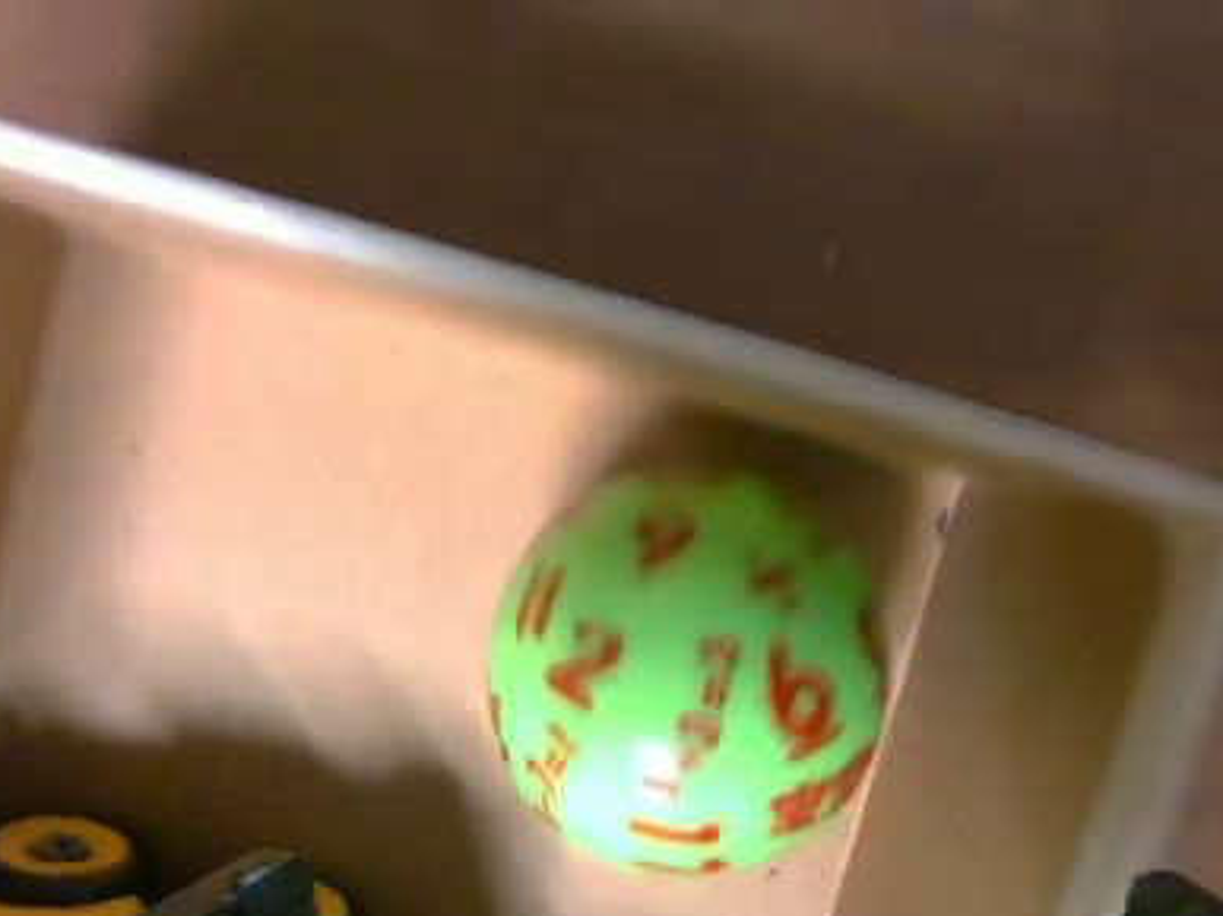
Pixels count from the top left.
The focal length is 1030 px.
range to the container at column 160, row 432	202 mm
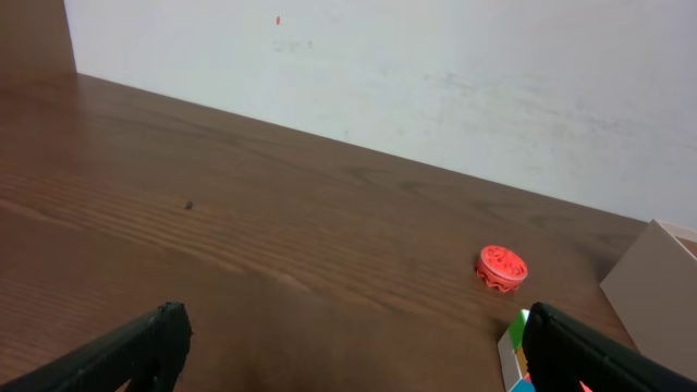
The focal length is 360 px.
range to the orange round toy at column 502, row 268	376 mm
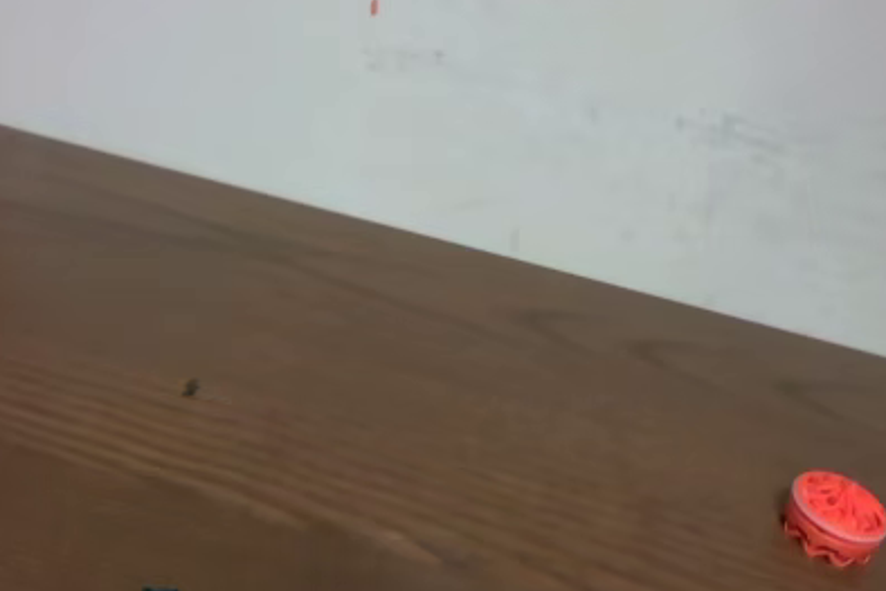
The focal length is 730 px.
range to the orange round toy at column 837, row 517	377 mm
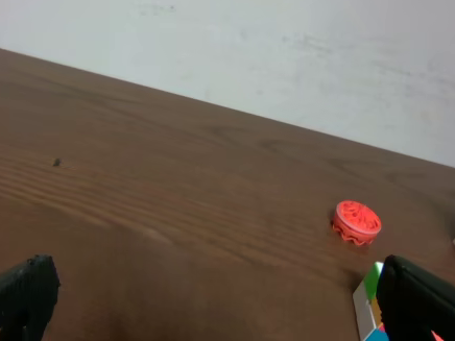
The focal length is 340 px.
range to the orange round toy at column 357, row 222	375 mm
